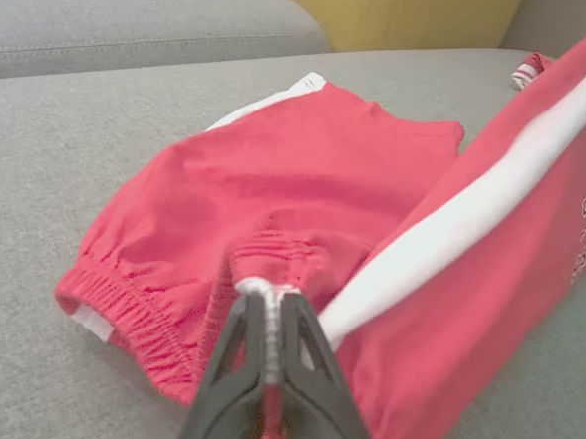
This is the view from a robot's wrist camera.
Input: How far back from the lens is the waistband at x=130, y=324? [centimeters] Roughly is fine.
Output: 18 cm from the camera.
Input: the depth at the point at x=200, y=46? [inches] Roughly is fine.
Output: Its depth is about 25 in.
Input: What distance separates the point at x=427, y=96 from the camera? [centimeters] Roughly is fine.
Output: 48 cm from the camera.
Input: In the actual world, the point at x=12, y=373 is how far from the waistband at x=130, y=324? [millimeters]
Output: Straight line: 60 mm.
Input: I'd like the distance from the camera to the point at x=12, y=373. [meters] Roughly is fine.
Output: 0.19 m from the camera.
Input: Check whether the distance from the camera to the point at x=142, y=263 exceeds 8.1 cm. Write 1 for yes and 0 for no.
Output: 1
